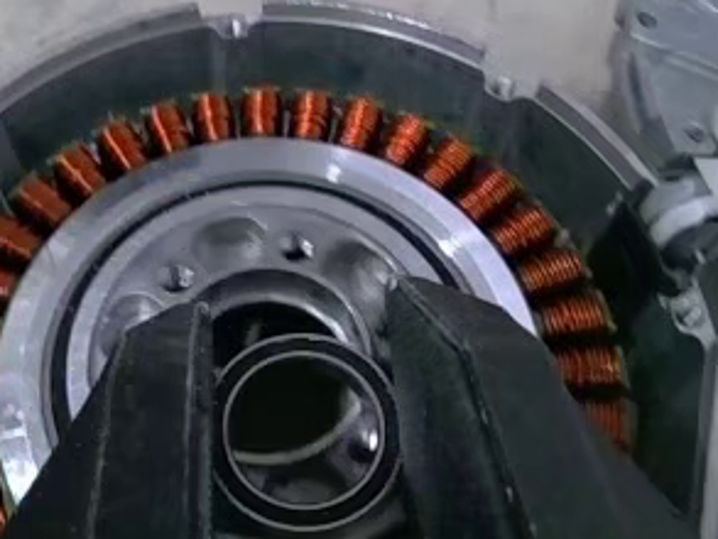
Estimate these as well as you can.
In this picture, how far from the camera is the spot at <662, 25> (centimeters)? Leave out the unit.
14
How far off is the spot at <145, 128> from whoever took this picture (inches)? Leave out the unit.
4
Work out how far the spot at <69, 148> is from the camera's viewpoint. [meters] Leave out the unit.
0.12
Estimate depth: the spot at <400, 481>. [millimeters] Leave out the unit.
93
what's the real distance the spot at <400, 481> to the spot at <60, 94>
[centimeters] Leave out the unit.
6
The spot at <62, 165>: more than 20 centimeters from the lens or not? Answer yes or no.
no
